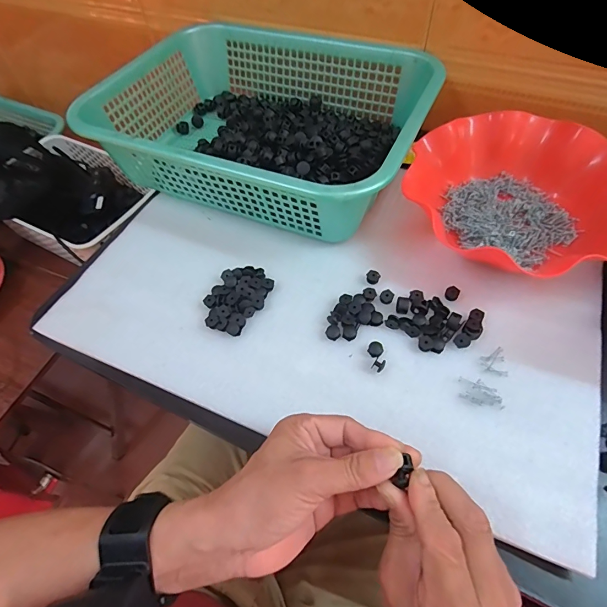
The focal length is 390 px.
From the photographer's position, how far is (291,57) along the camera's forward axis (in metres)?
0.55

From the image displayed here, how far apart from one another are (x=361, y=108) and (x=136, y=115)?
31.1 cm

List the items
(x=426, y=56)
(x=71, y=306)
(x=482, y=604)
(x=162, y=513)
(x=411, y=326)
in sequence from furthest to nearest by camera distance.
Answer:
(x=426, y=56), (x=71, y=306), (x=411, y=326), (x=162, y=513), (x=482, y=604)

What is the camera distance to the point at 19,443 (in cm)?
90.3

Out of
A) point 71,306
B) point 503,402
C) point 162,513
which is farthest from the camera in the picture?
point 71,306

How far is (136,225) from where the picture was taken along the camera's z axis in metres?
0.47

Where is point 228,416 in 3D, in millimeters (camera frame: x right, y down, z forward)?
(-66, 99, 342)

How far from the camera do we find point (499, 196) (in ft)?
1.49

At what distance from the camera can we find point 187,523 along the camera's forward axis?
9.38 inches

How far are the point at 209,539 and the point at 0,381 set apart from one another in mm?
551

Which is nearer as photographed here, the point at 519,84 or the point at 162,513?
the point at 162,513

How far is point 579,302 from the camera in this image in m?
0.38

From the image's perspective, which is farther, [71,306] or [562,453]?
[71,306]

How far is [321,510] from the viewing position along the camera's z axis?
0.28 meters

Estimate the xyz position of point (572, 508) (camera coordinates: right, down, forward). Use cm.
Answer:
(19.4, 14.8, 28.2)

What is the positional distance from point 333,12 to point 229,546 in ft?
1.99

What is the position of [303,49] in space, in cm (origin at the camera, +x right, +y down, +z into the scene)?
(0.0, -35.2, 53.9)

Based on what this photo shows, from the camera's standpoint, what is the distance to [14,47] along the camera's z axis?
3.115 feet

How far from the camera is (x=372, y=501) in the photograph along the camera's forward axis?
0.924ft

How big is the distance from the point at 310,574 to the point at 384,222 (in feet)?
1.36

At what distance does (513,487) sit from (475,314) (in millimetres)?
151

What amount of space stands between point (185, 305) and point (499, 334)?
0.31m

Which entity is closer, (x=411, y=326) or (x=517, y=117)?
(x=411, y=326)
